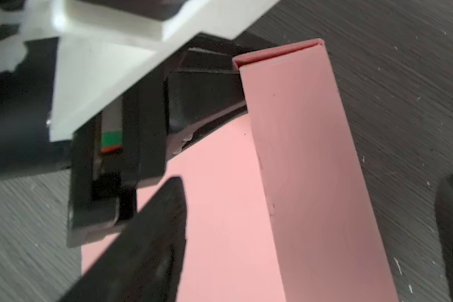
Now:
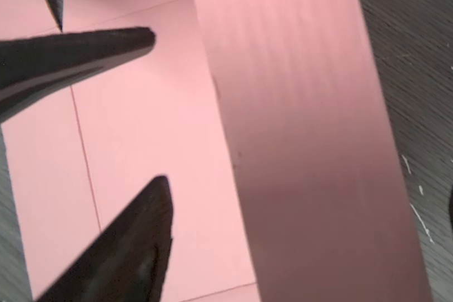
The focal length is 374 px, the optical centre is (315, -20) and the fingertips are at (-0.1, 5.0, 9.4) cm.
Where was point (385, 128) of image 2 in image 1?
[370, 210]
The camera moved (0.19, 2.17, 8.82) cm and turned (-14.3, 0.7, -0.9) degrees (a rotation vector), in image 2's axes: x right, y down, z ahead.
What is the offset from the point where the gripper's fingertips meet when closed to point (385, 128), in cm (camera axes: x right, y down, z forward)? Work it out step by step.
Same point in image 1: (370, 210)
Lens distortion: small, but non-square pixels can throw off triangulation
Depth by eye ≈ 9.2 cm
Right of the camera ≈ 1.7 cm
Down from the camera ≈ 3.4 cm
From the fingertips = (right, down, depth) - fingertips = (1.7, 3.4, 9.2) - (-0.1, 5.0, 9.4) = (1.8, -1.6, -0.2) cm
If I closed now, would that point be between the fingertips? maybe
